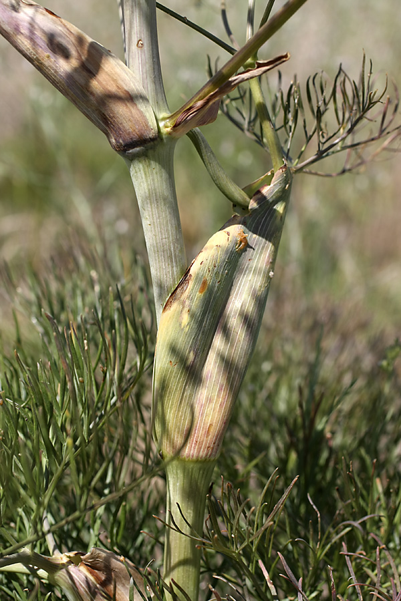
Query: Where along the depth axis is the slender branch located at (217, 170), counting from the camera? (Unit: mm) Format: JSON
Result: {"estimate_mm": 209}
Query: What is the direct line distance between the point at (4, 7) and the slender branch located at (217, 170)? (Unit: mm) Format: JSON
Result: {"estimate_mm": 74}
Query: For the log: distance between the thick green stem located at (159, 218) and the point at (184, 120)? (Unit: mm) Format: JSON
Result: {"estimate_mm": 30}
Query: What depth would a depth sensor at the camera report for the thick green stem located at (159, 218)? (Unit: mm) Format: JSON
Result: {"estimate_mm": 212}
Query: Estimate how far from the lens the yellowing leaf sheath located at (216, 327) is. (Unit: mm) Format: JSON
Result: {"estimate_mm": 215}
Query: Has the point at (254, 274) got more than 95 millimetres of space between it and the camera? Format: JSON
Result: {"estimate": true}
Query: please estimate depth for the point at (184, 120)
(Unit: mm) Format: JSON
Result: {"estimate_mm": 199}
